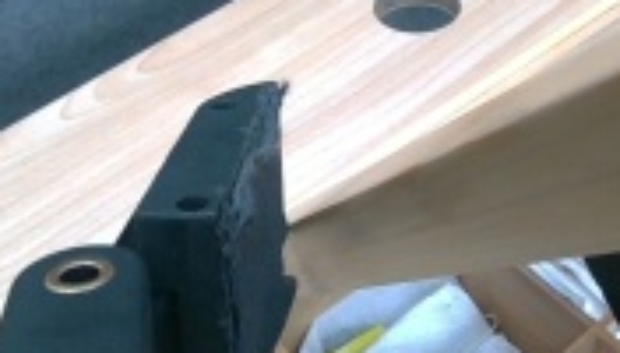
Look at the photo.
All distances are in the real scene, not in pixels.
Measured point to point, pixel (255, 213) and pixel (96, 298) are 2.7 cm apart.
Seen from the camera, pixel (283, 44) lies at a depth of 42.5 cm.
The distance from the camera to pixel (5, 142) exceeds that to pixel (132, 305) by 32.3 cm.
The distance from the camera to pixel (65, 319) is 7.0 cm.
Measured from the camera, pixel (96, 298) is 7.3 cm away.
Pixel (607, 333) lies at roughly 20.3 cm from the camera.
The distance from the camera to pixel (255, 213) is 9.5 cm.
